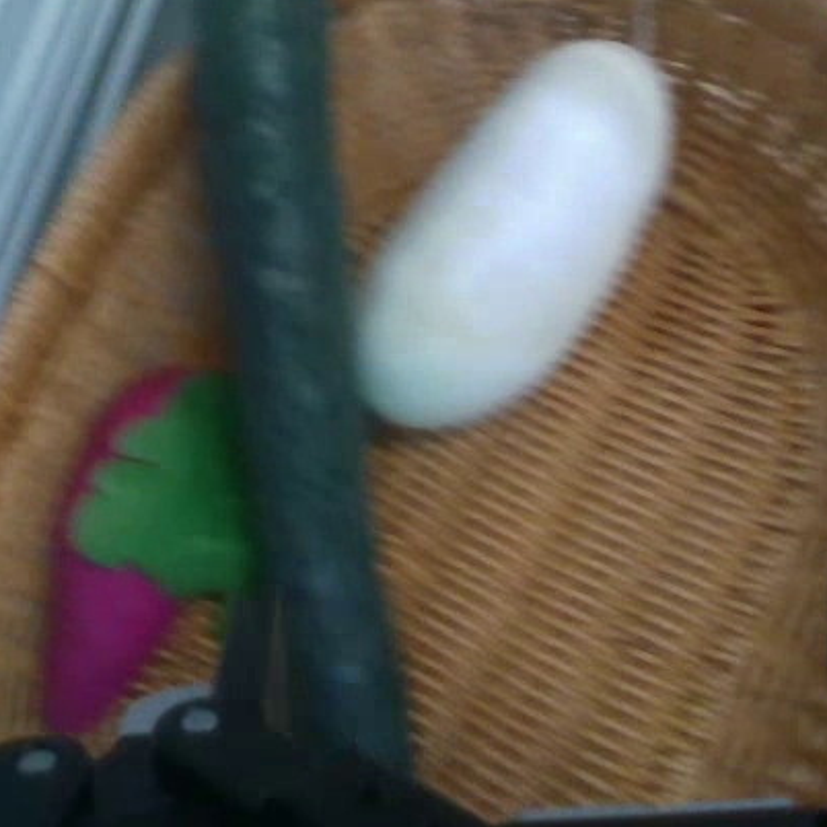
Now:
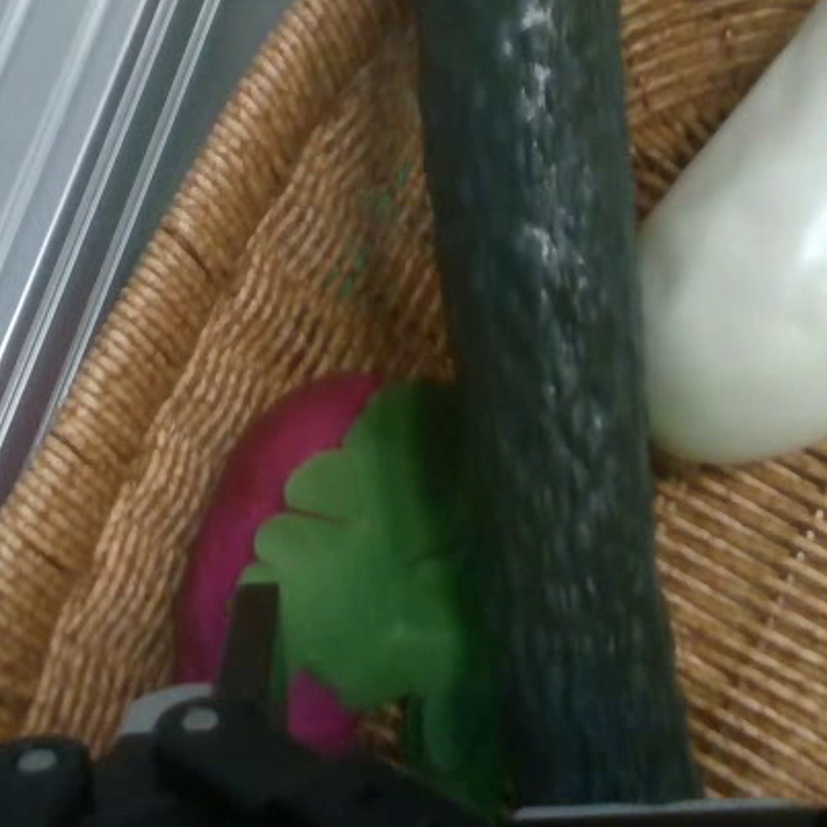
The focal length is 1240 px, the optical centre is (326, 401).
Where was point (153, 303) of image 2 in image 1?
[28, 315]
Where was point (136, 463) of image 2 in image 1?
[22, 428]
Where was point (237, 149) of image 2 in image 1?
[87, 208]
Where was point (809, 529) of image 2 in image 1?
[494, 476]
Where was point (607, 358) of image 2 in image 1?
[322, 355]
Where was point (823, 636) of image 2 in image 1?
[499, 548]
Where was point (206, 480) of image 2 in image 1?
[74, 442]
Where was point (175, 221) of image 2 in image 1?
[44, 260]
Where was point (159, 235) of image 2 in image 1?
[32, 270]
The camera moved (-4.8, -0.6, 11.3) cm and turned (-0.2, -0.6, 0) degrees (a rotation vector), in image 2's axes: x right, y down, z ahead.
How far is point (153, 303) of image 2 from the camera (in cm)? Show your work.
Same point in image 1: (28, 315)
Lens distortion: small
Without the rotation = (28, 315) rotated by (0.2, 0.6, 0) degrees = (42, 311)
Disparity in x = 42 − 153 = -111 px
Pixels from centre = 42 − 326 = -284 px
Depth = (focal length × move right − pixels from centre × move ahead) ÷ disparity = (1240 × (-4.8) − (-284) × 11.3) ÷ (-111) = (-5952 − (-3209.2)) ÷ (-111) = -2742.8 ÷ (-111) = 24.7 cm
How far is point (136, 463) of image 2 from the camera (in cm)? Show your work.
Same point in image 1: (22, 428)
Lens distortion: small
Without the rotation = (22, 428) rotated by (0.2, 0.6, 0) degrees = (36, 424)
Disparity in x = 36 − 136 = -100 px
Pixels from centre = 36 − 326 = -290 px
Depth = (focal length × move right − pixels from centre × move ahead) ÷ disparity = (1240 × (-4.8) − (-290) × 11.3) ÷ (-100) = (-5952 − (-3277)) ÷ (-100) = -2675 ÷ (-100) = 26.8 cm
